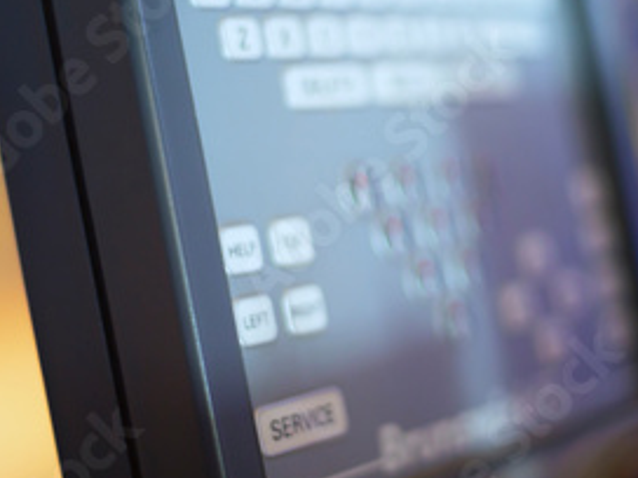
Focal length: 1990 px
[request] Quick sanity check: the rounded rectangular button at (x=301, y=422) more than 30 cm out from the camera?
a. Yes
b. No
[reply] a
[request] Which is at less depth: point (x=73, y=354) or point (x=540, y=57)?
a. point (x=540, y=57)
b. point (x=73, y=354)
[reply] b
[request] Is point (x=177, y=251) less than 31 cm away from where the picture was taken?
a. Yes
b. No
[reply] b
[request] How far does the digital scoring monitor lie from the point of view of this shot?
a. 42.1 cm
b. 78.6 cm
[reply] b
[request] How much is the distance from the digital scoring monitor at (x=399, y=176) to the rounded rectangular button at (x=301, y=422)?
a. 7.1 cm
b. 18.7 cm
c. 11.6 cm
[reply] c
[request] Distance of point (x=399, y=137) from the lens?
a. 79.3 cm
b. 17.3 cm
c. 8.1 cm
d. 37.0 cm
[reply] a
